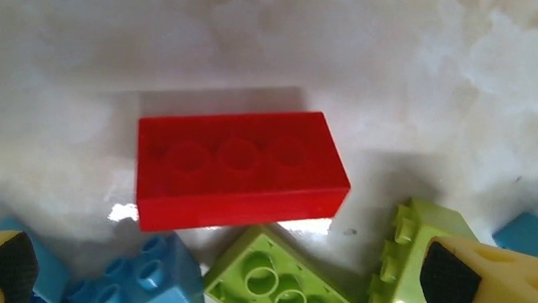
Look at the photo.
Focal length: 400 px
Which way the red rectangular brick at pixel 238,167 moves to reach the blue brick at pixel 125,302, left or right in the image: left.
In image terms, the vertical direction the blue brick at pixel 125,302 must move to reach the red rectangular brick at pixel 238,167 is up.
